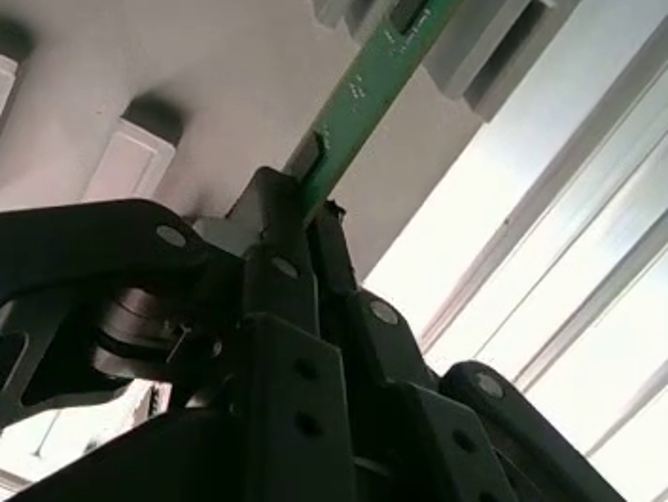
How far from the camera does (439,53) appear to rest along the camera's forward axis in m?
0.201

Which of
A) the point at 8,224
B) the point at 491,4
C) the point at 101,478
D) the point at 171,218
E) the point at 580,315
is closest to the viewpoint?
the point at 101,478

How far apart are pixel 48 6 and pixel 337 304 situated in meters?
0.123

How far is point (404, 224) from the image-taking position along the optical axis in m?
0.233

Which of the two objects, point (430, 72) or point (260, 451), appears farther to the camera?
point (430, 72)

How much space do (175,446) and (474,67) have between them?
13.5 centimetres

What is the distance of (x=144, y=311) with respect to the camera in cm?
11.0

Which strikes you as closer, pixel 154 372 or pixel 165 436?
pixel 165 436

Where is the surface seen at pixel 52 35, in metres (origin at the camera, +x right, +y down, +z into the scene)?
(-0.077, -0.059, 0.198)

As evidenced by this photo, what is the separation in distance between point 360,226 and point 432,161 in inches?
1.14

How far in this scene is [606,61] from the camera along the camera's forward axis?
0.713ft

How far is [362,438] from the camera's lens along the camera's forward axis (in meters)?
0.110

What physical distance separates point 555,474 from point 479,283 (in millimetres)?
142

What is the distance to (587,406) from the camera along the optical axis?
27.9 cm

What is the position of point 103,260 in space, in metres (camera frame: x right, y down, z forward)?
(-0.032, 0.001, 0.102)

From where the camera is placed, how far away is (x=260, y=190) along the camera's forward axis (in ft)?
0.511

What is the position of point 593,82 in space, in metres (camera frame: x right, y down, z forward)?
(0.072, -0.047, 0.220)

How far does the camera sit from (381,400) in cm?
10.9

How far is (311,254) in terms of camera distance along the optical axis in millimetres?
148

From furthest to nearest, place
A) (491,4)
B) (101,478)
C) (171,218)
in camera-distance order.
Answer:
(491,4) > (171,218) > (101,478)

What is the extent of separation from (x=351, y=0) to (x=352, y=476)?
13.0 cm

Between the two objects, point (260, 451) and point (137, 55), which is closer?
point (260, 451)

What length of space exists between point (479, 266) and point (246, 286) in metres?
0.144
